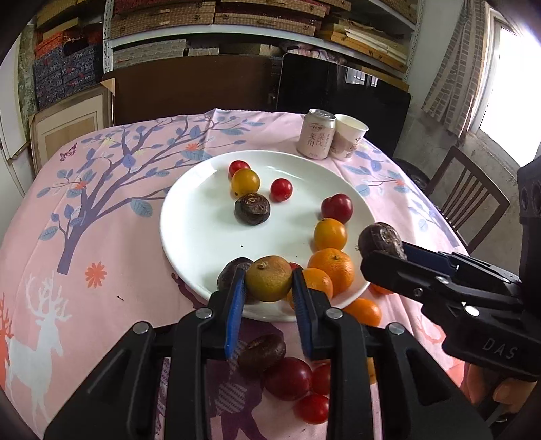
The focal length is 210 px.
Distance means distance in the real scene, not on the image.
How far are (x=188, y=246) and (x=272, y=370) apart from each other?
0.144 metres

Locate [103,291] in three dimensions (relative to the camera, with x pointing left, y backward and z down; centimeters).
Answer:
(17.5, -15.7, 7.4)

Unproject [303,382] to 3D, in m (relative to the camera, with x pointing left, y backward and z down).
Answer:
(-0.025, -0.118, 0.120)

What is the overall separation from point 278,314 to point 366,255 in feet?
0.269

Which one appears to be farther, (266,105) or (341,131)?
(266,105)

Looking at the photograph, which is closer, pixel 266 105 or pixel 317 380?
pixel 317 380

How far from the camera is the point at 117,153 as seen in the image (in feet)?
1.052

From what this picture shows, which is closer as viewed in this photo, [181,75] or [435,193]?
[181,75]

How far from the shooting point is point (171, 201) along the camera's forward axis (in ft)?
0.709

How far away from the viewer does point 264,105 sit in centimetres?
101.3

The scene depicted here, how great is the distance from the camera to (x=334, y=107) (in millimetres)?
1024

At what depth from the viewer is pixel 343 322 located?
0.069 m

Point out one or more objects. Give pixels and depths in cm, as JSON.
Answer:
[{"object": "white plate", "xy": [189, 216], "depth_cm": 23.0}, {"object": "greenish mandarin", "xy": [268, 277], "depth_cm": 10.7}]

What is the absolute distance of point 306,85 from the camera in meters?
0.907

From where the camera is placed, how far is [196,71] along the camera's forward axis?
0.789m

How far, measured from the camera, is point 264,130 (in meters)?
0.446

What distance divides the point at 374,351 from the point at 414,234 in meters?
0.294

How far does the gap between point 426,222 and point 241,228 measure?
12.86 inches
